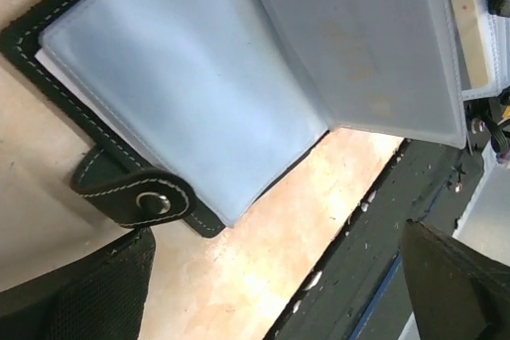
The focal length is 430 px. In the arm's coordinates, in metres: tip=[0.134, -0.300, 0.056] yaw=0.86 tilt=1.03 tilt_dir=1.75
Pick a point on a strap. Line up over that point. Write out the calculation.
Strap: at (144, 197)
Going straight down, the gripper lands at: (228, 218)
Error right in the picture: about -0.044 m
Error up in the picture: about 0.016 m
Picture right, in the arm's axes = (cos(yaw), sin(yaw)) = (cos(0.86), sin(0.86)) = (0.652, 0.758)
Picture up, in the arm's axes = (-sin(yaw), cos(yaw)) = (-0.758, 0.652)
Move = error right * picture right + error up * picture up = -0.044 * (0.652, 0.758) + 0.016 * (-0.758, 0.652) = (-0.041, -0.023) m
Target = tip + move = (0.134, -0.300) + (-0.041, -0.023) = (0.093, -0.323) m
Distance to move = sqrt((-0.041)^2 + (-0.023)^2) = 0.047 m
Lined up already (within 0.02 m)? 0.047 >= 0.02, so no
